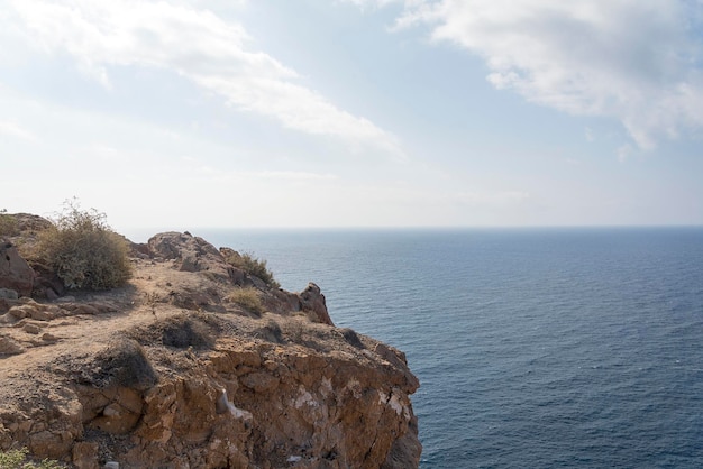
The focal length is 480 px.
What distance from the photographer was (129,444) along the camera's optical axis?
35.4 ft

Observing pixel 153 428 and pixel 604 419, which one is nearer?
pixel 153 428

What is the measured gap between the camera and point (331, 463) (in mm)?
15633

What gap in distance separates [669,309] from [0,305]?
270 feet

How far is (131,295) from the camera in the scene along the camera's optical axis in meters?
18.2

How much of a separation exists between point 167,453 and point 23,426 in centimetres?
325

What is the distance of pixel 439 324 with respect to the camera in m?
63.1

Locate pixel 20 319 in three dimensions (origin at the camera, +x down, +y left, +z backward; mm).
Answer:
(2520, 9832, -14172)

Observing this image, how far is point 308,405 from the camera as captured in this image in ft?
51.7

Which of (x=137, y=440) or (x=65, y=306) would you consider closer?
(x=137, y=440)

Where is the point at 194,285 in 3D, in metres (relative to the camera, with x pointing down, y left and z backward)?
(2.17, 6.64, -20.20)

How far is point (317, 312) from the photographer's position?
81.7 ft

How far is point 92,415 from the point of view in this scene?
35.2 feet

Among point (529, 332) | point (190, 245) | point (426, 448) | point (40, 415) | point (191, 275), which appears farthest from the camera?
point (529, 332)

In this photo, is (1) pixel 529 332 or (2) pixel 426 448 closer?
(2) pixel 426 448

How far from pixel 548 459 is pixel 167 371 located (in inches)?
1199

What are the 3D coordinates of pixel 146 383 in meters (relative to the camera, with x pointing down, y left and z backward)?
(3.57, 4.92, -11.44)

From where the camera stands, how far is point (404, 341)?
5541cm

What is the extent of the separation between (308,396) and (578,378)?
1546 inches

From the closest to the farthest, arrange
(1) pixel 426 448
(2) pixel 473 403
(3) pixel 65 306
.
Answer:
(3) pixel 65 306 → (1) pixel 426 448 → (2) pixel 473 403

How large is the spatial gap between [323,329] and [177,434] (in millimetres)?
8563

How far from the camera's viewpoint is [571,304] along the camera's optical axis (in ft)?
252

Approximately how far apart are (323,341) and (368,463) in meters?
4.84
